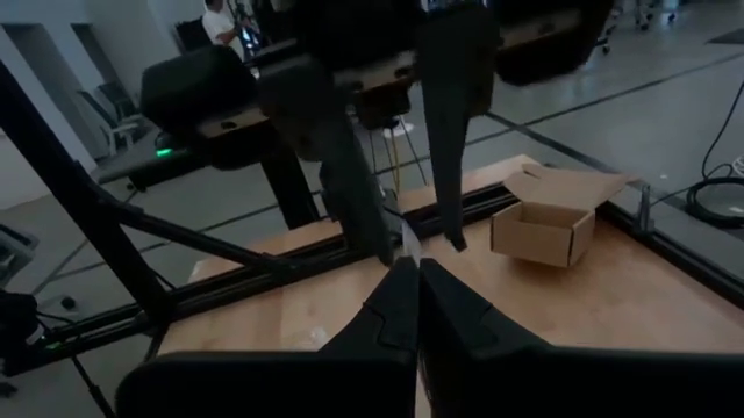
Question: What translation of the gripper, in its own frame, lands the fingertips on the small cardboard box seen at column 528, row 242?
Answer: right: 0.184m; down: 0.151m; forward: 0.343m

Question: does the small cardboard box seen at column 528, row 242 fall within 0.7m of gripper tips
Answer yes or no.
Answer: yes

